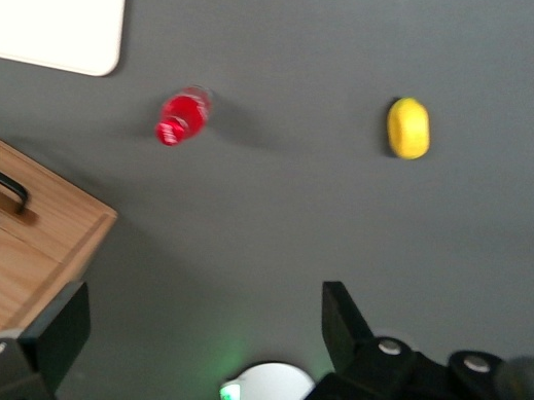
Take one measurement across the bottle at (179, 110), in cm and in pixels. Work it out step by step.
Actual size: about 5.1 cm
Edge pixels: (171, 98), (196, 132)
Size in pixels = sqrt((196 - 171)^2 + (132 - 98)^2) = 42 px
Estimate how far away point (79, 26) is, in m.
0.541
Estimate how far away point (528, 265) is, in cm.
62.2
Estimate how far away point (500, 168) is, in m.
0.576
